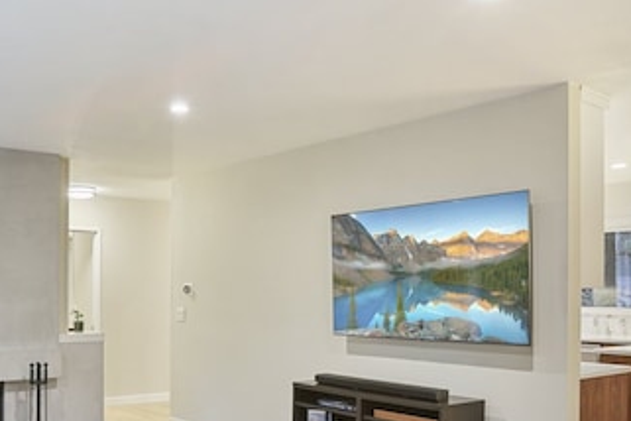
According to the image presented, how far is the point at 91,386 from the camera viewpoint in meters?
5.93

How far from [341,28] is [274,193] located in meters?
2.86

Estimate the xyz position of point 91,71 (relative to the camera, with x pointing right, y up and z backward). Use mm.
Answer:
(-1149, 707, -3656)

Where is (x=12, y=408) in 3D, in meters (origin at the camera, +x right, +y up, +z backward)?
(-2.47, -1.61, -5.49)

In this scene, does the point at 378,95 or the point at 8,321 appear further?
the point at 8,321

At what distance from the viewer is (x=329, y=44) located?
3381 millimetres

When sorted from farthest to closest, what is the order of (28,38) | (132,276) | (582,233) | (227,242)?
(132,276)
(227,242)
(582,233)
(28,38)

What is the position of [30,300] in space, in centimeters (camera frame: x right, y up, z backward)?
(-233, -72, -560)

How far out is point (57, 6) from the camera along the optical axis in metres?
2.83

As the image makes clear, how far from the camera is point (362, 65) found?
12.2 feet

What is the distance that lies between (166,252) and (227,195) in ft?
8.44

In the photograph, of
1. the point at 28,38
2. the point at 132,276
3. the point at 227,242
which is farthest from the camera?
the point at 132,276

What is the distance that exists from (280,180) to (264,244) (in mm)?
554

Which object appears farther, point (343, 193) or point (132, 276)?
point (132, 276)

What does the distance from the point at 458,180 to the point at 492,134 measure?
333 millimetres

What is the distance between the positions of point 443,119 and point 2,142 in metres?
3.25

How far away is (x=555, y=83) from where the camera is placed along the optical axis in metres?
4.13

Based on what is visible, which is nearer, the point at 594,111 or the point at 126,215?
the point at 594,111

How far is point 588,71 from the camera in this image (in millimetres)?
3948

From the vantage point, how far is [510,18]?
316 centimetres

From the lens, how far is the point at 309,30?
3196 millimetres

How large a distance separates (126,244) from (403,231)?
455 centimetres

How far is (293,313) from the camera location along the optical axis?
566cm
